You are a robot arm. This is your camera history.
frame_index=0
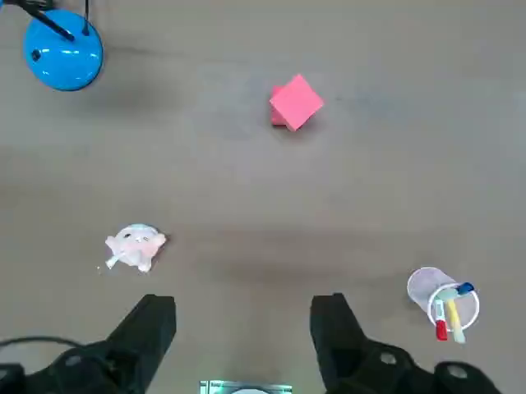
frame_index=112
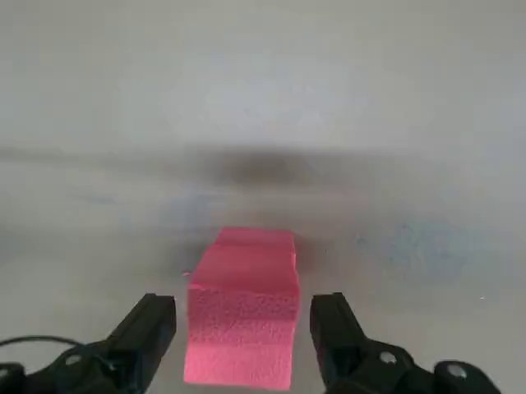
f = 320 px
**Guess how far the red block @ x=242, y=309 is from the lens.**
0.170 m

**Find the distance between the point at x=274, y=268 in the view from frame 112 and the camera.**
0.204 m

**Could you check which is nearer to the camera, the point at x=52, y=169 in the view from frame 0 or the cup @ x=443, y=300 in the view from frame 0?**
The cup @ x=443, y=300 in the view from frame 0

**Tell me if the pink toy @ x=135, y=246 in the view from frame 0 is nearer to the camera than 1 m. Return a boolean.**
True

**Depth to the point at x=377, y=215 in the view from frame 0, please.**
0.626 m

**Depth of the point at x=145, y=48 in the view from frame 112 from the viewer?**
0.255 m

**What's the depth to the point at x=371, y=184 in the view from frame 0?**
0.618 m

